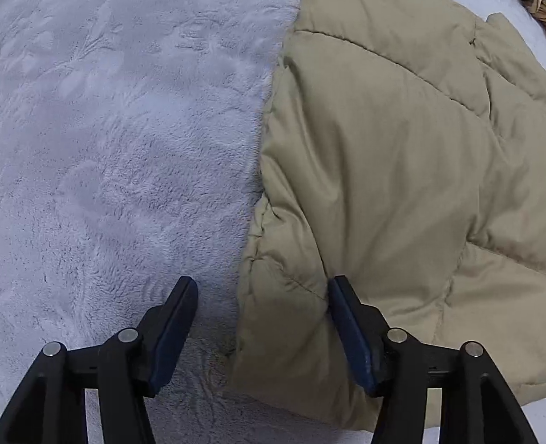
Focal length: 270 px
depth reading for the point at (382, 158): 110 mm
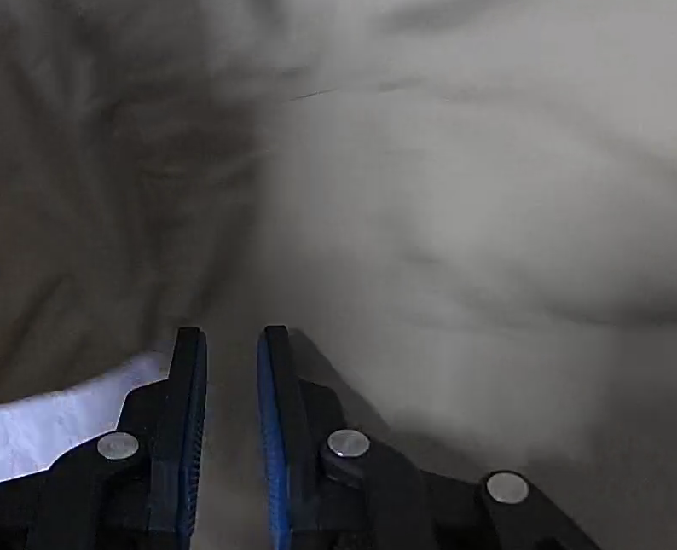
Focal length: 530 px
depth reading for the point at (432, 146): 107 mm
